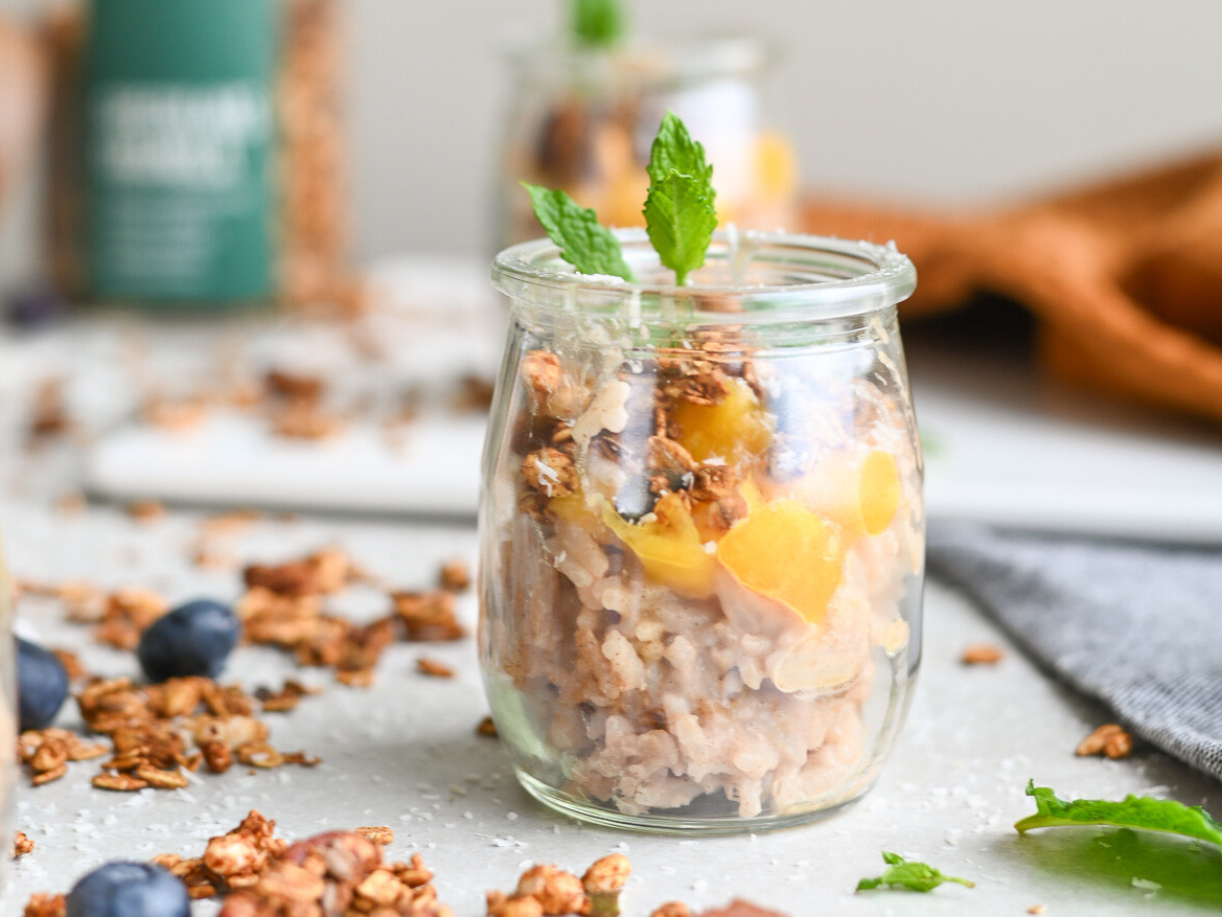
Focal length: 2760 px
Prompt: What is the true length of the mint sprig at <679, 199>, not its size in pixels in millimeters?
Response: about 25 millimeters

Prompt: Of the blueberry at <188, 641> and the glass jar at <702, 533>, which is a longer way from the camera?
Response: the blueberry

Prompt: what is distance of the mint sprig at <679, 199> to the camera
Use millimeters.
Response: about 396 millimeters

